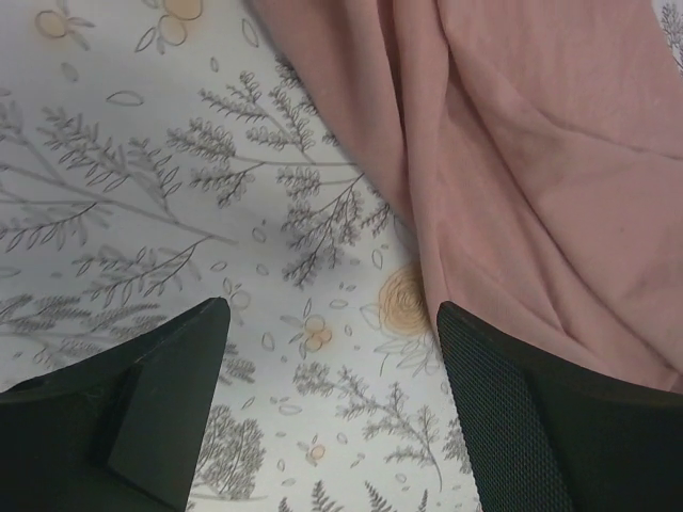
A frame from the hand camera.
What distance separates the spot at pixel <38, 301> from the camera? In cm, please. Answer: I'd estimate 15.4 centimeters.
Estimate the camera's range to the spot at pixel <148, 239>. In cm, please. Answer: 16.1 centimeters.
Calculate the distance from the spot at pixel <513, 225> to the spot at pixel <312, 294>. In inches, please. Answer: 4.3 inches
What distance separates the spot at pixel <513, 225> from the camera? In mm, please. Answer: It's roughly 212 millimeters from the lens.
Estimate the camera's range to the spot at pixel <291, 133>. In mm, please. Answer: About 168 millimeters from the camera.
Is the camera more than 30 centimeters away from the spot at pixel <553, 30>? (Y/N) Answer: N
